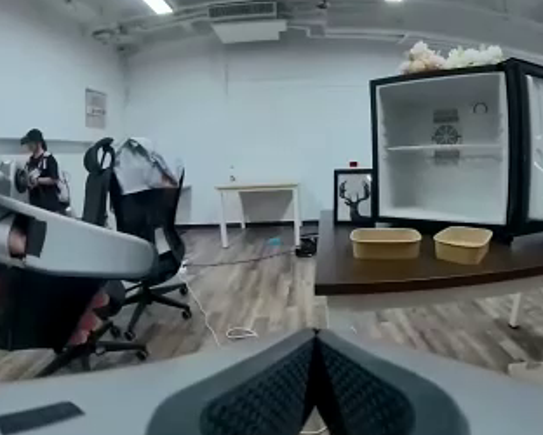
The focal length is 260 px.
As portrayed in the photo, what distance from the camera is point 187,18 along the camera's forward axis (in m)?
3.032

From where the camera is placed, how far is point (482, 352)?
3.353 ft

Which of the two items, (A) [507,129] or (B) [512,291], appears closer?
(B) [512,291]

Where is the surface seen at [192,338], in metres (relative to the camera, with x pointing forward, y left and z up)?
(1.546, 0.494, -0.731)

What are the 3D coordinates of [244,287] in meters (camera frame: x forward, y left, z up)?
(2.204, 0.233, -0.588)

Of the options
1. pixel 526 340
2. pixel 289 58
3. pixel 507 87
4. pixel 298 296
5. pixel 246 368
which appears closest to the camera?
pixel 246 368

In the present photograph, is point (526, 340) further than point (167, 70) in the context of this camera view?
No

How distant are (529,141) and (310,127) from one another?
3.451 meters

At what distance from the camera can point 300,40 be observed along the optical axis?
3473mm

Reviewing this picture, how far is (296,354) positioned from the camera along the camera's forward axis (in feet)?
0.322

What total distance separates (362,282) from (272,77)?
389.9 cm

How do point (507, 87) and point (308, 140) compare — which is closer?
point (507, 87)

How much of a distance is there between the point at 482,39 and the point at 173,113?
5.059m

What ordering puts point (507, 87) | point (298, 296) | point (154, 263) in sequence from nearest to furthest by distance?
point (154, 263), point (507, 87), point (298, 296)

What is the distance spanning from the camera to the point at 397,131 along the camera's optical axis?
847 mm

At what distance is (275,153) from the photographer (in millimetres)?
3857

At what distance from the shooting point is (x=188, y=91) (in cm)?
392.7

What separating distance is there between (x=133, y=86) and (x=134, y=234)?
3.761m

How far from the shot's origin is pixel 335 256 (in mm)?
618

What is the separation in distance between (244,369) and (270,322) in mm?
1697

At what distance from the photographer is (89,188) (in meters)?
1.203

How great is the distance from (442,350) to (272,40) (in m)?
4.276

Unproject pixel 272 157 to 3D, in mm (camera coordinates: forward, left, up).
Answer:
(3875, 0, 892)
